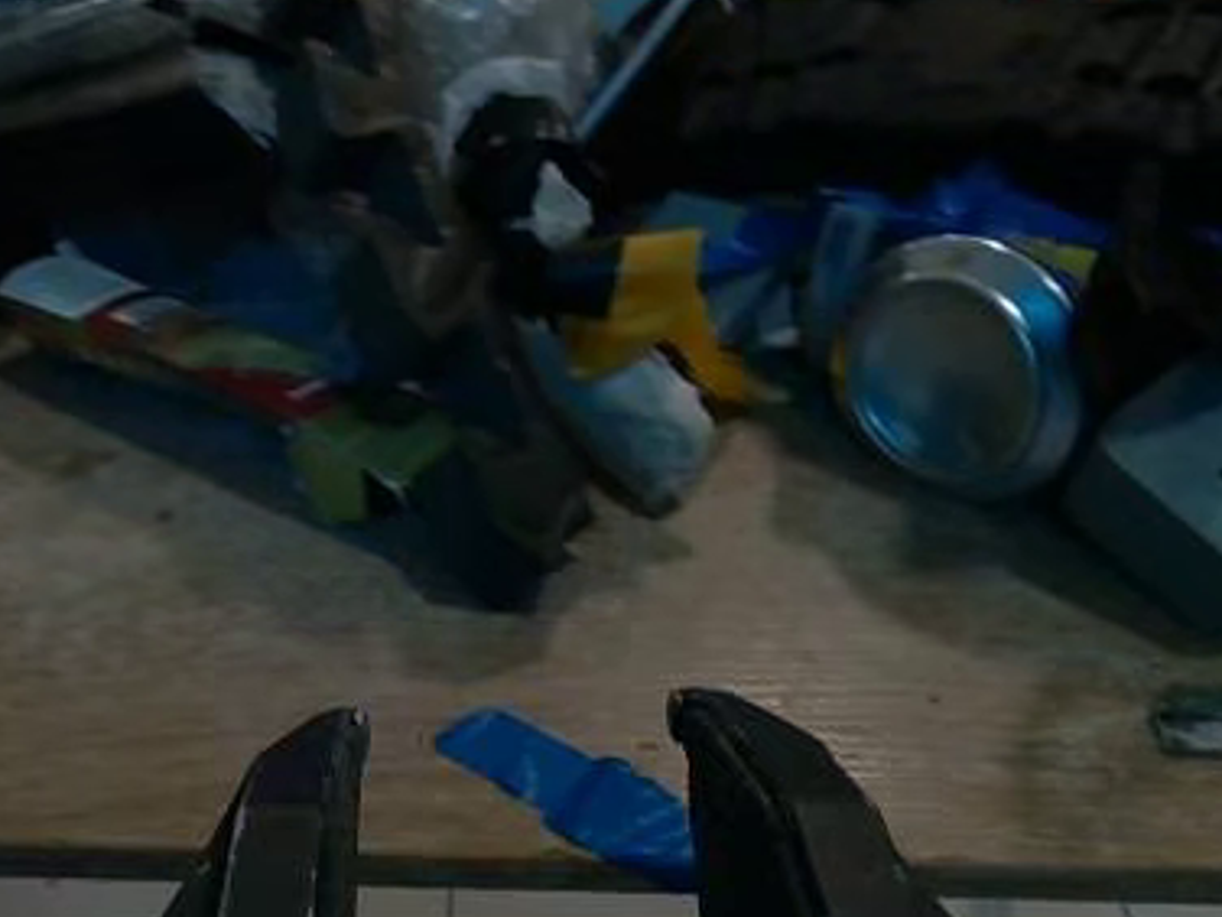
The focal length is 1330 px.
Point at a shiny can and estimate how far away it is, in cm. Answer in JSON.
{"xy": [966, 356], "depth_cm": 29.9}
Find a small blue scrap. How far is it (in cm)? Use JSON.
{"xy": [567, 788], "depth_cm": 24.5}
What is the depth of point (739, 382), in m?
0.357
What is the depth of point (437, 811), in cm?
24.2
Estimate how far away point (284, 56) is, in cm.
36.1
